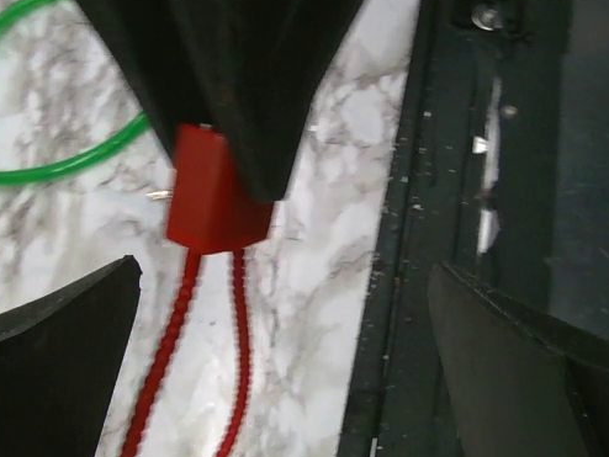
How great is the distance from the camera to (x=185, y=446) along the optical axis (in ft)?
1.24

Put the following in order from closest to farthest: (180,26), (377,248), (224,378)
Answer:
1. (180,26)
2. (224,378)
3. (377,248)

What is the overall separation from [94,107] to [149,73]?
0.38 metres

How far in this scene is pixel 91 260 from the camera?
16.15 inches

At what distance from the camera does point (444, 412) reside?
0.38m

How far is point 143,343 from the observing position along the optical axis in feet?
1.30

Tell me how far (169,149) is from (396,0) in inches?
16.52

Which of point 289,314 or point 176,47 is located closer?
point 176,47

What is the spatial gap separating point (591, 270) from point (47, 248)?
46.4 cm

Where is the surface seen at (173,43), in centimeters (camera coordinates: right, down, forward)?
(-2.9, -4.1, 10.5)

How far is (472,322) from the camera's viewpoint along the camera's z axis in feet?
0.37

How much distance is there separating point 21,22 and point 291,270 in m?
0.36

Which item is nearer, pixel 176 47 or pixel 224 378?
pixel 176 47

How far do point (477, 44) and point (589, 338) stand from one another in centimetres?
42.9

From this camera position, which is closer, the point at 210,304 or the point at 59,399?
the point at 59,399

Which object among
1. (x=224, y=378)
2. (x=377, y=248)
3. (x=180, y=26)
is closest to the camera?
(x=180, y=26)

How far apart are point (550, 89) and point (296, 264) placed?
0.942 feet

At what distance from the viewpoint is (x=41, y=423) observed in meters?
0.10

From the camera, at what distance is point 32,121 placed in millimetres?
438

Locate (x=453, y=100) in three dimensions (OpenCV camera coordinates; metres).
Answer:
(0.138, -0.119, 0.443)

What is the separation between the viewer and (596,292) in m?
0.40

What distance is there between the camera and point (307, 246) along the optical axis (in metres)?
0.41

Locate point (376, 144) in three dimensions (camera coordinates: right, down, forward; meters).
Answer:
(0.065, -0.076, 0.433)
